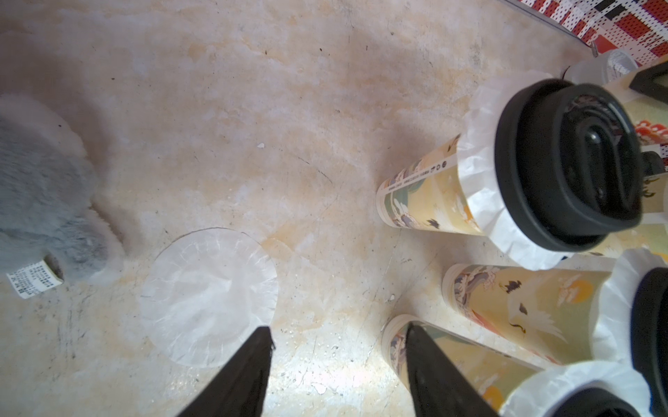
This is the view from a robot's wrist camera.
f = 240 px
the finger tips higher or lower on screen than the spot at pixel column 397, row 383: higher
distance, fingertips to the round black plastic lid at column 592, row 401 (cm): 12.9
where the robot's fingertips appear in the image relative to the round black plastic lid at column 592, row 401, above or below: above
